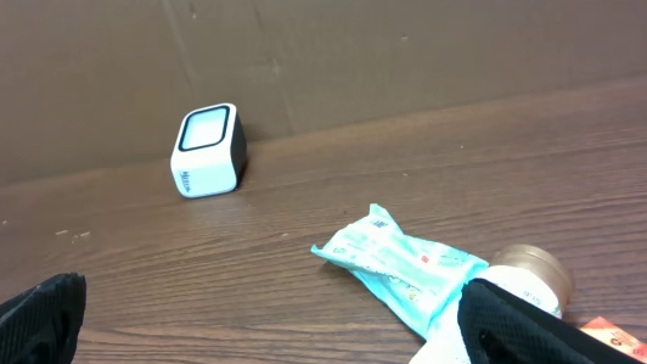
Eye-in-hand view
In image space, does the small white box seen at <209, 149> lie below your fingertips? No.
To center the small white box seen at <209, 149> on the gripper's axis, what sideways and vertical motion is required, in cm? The in-plane displacement from the gripper axis to the small white box seen at <209, 149> amounts to 8.7 cm to the left and 14.6 cm down.
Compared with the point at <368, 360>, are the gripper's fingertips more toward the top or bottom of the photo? The gripper's fingertips are nearer the top of the photo than the point at <368, 360>.
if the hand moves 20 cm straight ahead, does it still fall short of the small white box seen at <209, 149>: Yes
